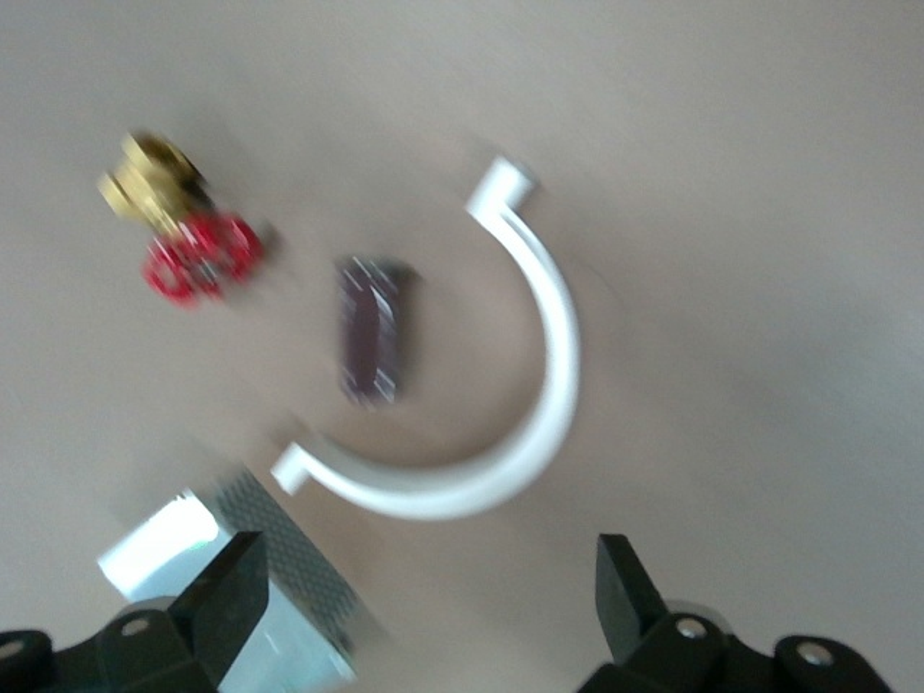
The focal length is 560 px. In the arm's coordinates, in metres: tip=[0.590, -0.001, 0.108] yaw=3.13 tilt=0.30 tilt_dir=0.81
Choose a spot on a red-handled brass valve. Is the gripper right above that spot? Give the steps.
Red-handled brass valve: pixel (204, 246)
Going straight down, the gripper lands at: (494, 406)
Gap right in the image ≈ -0.119 m
Gap up in the image ≈ 0.083 m
Image right, in the arm's axes = (cos(yaw), sin(yaw)) = (cos(3.13), sin(3.13)) = (-1.000, 0.012)
Image up, in the arm's axes = (-sin(yaw), cos(yaw)) = (-0.012, -1.000)
Move = gap right × image right + gap up × image up = -0.119 × (-1.000, 0.012) + 0.083 × (-0.012, -1.000) = (0.118, -0.084) m
New position = tip + move = (0.590, -0.001) + (0.118, -0.084) = (0.708, -0.085) m
Length of the move = √(0.118² + (-0.084)²) = 0.145 m
Lined up (within 0.02 m)? 0.145 ≥ 0.02, so no
